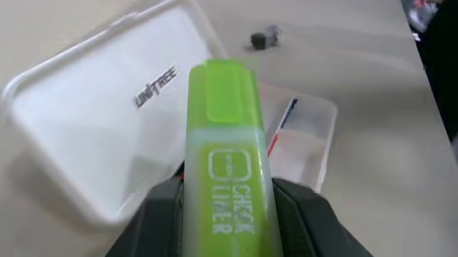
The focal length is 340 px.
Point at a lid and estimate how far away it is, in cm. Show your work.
Pixel: (100, 110)
Opposite edges: (87, 39), (176, 167)
Span in the image = √((176 - 87)² + (167 - 39)²) = 156 px
Physical span ≈ 9.2 cm
Distance from the camera = focal length × physical span / span in the image = 340 × 9.2 / 156 = 20.1 cm
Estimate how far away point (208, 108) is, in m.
0.106
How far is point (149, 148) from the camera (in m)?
0.208
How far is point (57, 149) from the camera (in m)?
0.156
